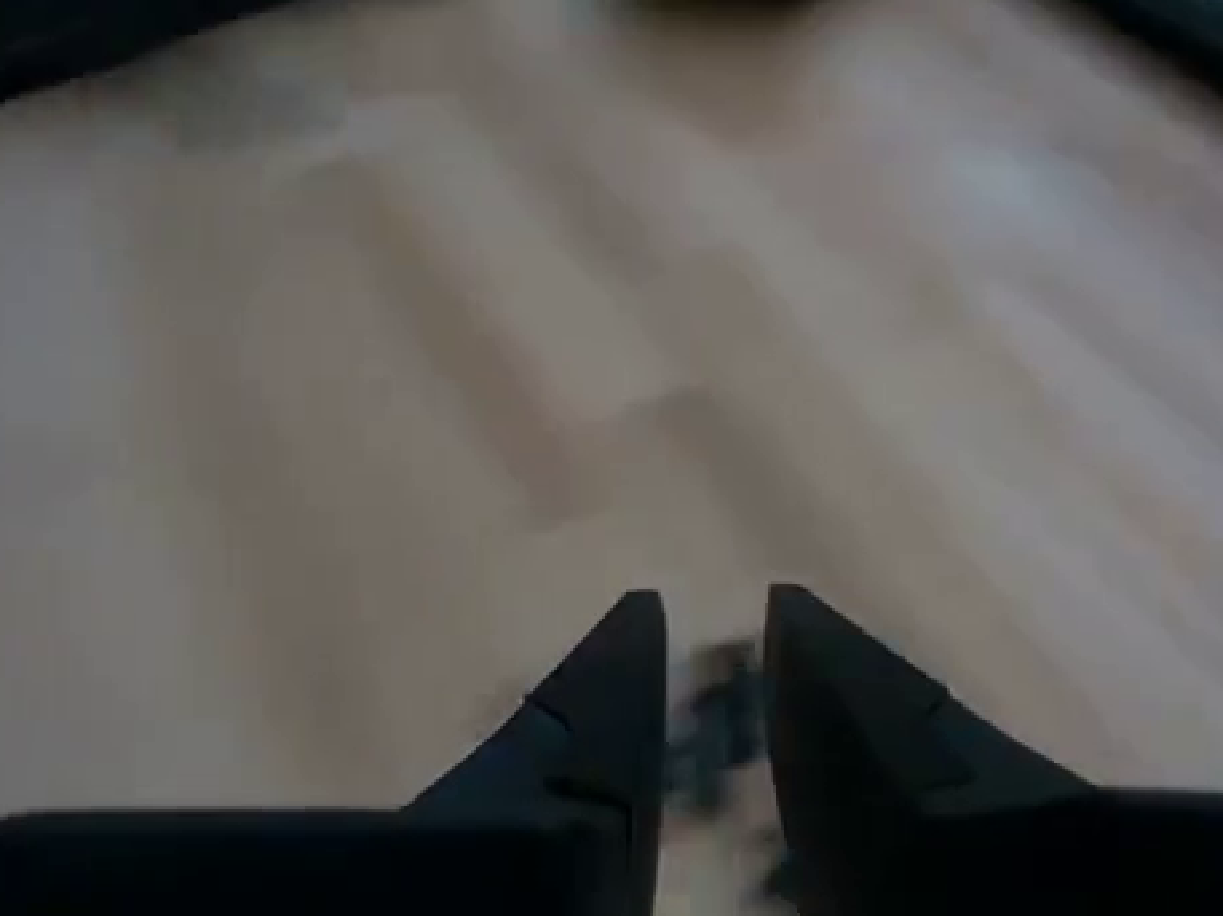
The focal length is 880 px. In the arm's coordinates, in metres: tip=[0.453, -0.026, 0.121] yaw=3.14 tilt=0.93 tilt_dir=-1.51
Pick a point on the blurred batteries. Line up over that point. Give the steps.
Blurred batteries: at (705, 743)
Where the gripper would land: (702, 828)
Gap right in the picture: about 0.002 m
Gap up in the picture: about 0.021 m
Picture right, in the arm's axes = (cos(yaw), sin(yaw)) = (cos(3.14), sin(3.14)) = (-1.000, 0.002)
Picture up, in the arm's axes = (-sin(yaw), cos(yaw)) = (-0.002, -1.000)
Move = gap right * picture right + gap up * picture up = 0.002 * (-1.000, 0.002) + 0.021 * (-0.002, -1.000) = (-0.002, -0.021) m
Goal = tip + move = (0.453, -0.026) + (-0.002, -0.021) = (0.451, -0.047) m
Distance to move = sqrt((-0.002)^2 + (-0.021)^2) = 0.021 m
Lined up to begin with (within 0.02 m)? 0.021 >= 0.02, so no
